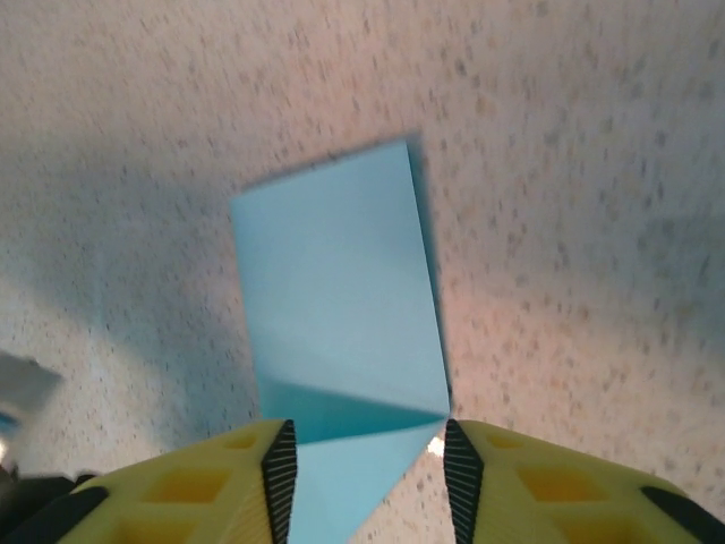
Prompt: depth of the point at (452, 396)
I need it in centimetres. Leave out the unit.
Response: 15.5

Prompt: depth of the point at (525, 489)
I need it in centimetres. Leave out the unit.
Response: 6.4

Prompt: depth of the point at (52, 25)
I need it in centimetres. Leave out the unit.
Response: 32.7

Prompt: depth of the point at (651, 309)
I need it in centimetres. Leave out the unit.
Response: 11.9

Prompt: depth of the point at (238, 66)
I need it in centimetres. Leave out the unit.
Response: 21.1

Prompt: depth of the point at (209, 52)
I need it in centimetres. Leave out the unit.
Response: 22.3

